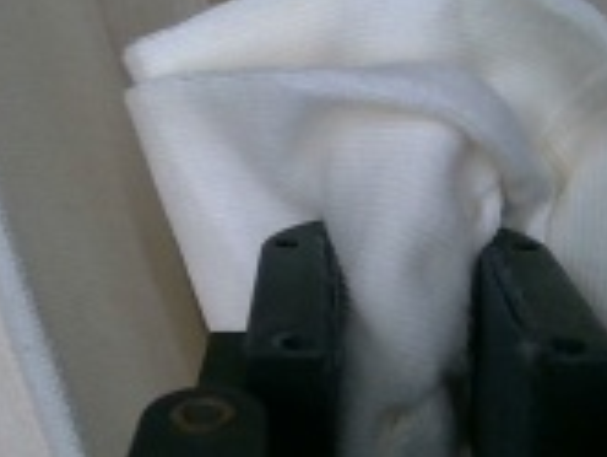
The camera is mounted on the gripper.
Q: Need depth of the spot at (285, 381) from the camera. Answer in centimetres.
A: About 7 centimetres
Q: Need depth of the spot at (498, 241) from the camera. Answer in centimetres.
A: About 10 centimetres
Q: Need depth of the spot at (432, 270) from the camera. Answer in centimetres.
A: About 9 centimetres
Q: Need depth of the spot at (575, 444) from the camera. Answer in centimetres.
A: About 7 centimetres
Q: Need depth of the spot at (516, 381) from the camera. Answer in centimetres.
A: About 8 centimetres
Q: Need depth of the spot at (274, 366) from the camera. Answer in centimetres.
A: About 7 centimetres
